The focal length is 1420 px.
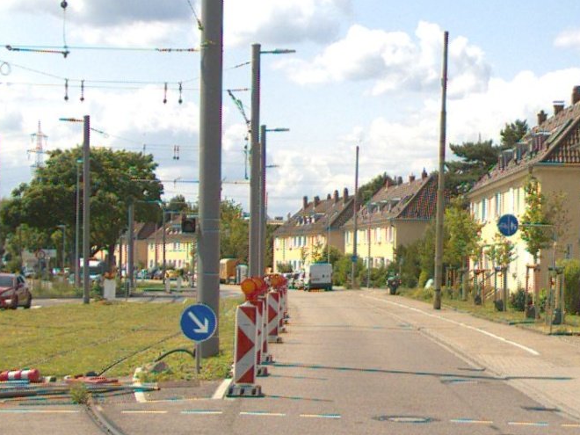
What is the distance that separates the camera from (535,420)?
17208 millimetres

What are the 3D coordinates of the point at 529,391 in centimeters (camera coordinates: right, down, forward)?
(371, 258, 2178)

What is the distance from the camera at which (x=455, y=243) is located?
7143cm

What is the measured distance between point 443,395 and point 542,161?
4465 cm

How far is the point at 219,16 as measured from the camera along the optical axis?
88.4 feet

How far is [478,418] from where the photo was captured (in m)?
17.3

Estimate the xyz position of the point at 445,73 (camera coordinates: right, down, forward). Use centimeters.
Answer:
(704, -627, 6444)

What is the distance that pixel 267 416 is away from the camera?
1676 centimetres

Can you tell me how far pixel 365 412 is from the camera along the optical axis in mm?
17780

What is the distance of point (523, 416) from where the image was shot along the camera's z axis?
17.9 m

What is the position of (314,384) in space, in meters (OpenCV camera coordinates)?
(0.37, 2.44, 21.86)

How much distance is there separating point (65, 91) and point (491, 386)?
27228 millimetres

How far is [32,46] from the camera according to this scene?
88.9 ft

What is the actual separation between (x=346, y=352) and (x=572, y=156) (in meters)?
35.6

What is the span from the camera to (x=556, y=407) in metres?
19.6
